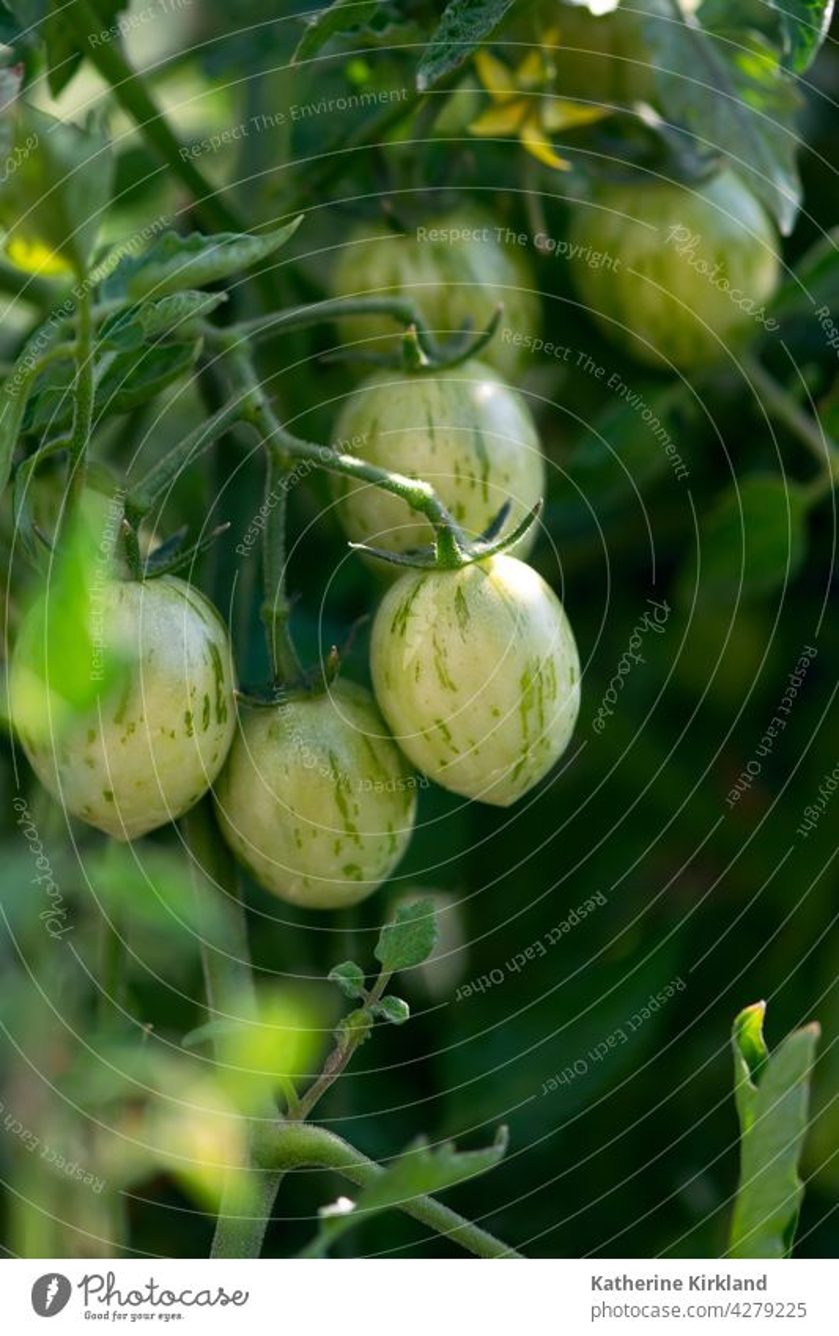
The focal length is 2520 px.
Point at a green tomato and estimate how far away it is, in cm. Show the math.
Location: (145, 712)
Edge pixels: (95, 825), (180, 583)
Apparent size = sqrt((180 - 95)^2 + (825 - 583)^2) = 256 px
Real size ≈ 4.7 cm
Distance = focal length * real size / apparent size = 2520 * 4.7 / 256 = 46.3 cm
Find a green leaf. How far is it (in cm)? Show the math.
Location: (770, 1135)
Edge pixels: (761, 1003), (764, 1254)
Apparent size = sqrt((764 - 761)^2 + (1254 - 1003)^2) = 251 px
Real size ≈ 4.5 cm
Distance = focal length * real size / apparent size = 2520 * 4.5 / 251 = 45.2 cm
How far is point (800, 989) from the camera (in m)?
0.645
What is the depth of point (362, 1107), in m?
0.620
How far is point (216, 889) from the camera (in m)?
0.498
